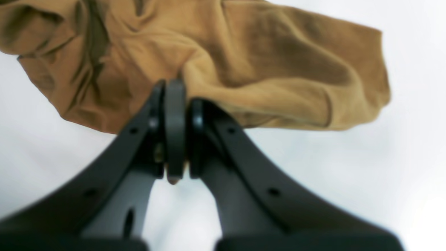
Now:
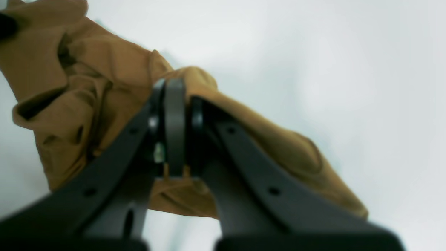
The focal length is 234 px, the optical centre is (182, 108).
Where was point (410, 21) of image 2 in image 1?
out of view
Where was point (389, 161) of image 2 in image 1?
out of view
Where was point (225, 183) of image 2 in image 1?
on the gripper
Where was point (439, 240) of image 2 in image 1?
out of view
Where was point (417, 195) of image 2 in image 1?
out of view
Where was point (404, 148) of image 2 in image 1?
out of view
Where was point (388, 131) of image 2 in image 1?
out of view
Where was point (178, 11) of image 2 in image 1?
out of view
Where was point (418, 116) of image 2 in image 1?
out of view
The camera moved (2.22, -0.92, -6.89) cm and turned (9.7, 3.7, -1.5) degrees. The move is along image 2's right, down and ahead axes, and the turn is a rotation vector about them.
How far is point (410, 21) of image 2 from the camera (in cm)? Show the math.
Same point in image 1: out of view, so can't triangulate
Estimated depth ~ 26.6 cm
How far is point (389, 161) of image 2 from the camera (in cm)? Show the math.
Same point in image 1: out of view, so can't triangulate
Estimated depth ~ 23.0 cm
